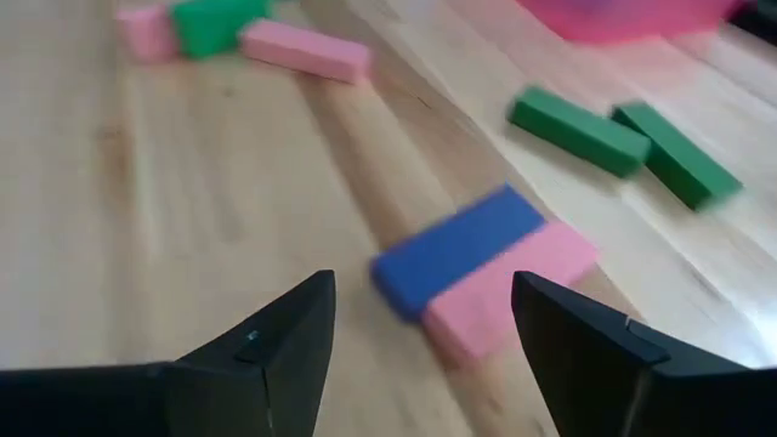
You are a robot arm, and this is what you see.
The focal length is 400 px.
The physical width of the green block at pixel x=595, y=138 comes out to 1 inch.
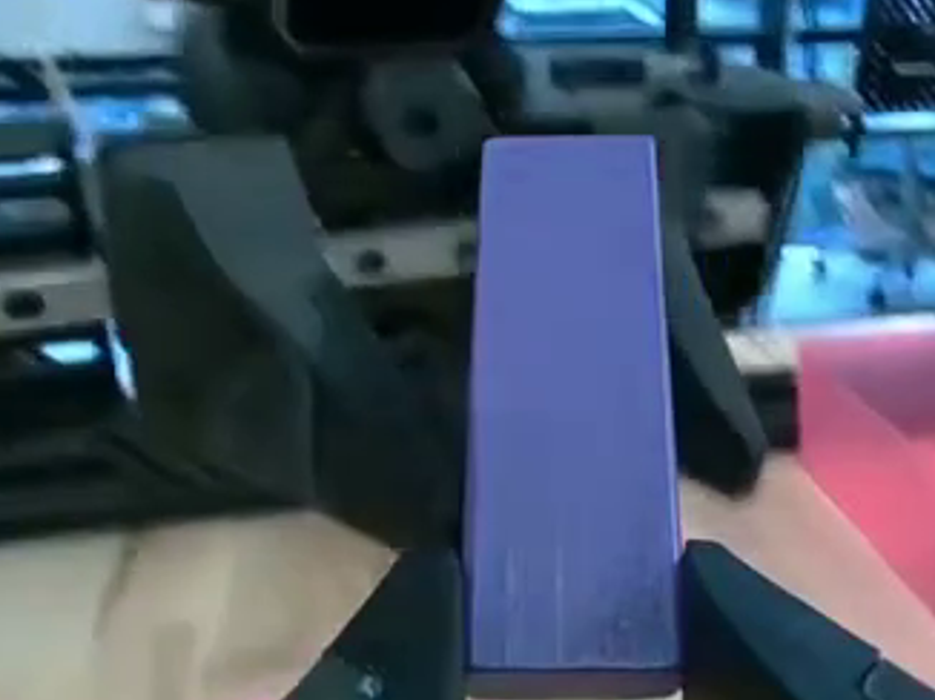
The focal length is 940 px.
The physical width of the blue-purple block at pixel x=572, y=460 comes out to 1 inch.
